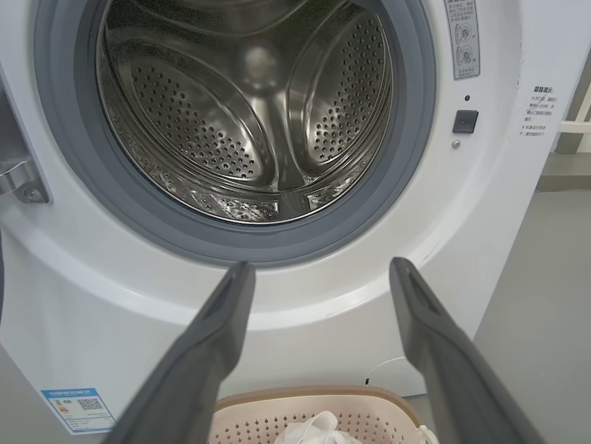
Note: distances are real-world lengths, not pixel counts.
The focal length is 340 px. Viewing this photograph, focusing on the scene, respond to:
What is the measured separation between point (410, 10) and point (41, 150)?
1.097 ft

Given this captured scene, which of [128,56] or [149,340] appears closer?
[149,340]

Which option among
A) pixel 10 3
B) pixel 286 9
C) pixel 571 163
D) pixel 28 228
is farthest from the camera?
pixel 571 163

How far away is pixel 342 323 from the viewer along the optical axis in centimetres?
42.0

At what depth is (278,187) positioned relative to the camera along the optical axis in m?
0.74

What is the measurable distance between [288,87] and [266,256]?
37.8cm

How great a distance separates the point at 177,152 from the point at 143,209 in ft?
1.26

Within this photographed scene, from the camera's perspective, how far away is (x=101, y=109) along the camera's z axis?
32.5cm

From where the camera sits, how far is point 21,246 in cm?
33.9

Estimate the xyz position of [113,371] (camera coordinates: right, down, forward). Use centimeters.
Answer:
(-22.6, 18.8, 43.6)

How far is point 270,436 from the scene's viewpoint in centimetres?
44.7

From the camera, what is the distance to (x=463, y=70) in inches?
11.58

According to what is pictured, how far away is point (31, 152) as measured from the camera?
0.31 m

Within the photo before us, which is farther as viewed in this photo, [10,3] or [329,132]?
[329,132]

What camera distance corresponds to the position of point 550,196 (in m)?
1.23

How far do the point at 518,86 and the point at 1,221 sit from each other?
0.48m

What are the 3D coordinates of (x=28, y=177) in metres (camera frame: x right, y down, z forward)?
(-0.231, -0.039, 0.316)
